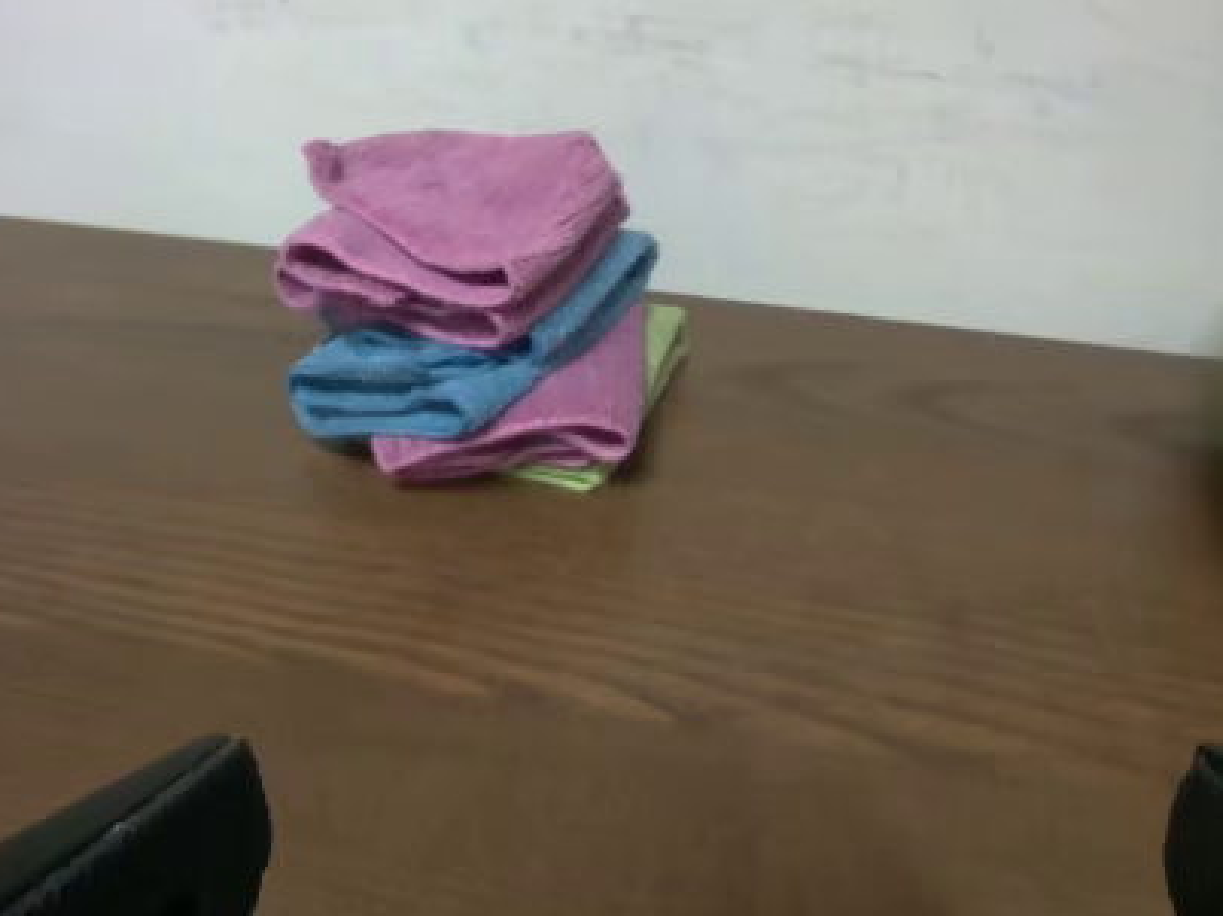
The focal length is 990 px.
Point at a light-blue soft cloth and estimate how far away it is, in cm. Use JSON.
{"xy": [387, 381], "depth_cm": 40.5}
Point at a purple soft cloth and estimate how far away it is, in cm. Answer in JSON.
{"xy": [570, 424], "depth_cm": 40.8}
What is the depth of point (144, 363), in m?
0.51
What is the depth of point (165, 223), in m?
0.70
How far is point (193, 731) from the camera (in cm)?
30.8
